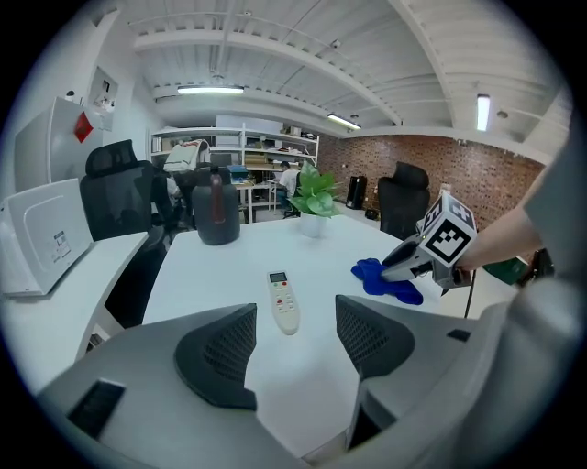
Could you estimate how far the spot at pixel x=352, y=157 is from the camera in cm? Just the number. 435.9
Does the spot at pixel x=233, y=143 appear deeper in the image than the spot at pixel x=326, y=304? Yes or no? Yes.
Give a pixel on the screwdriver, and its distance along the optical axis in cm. Not found.
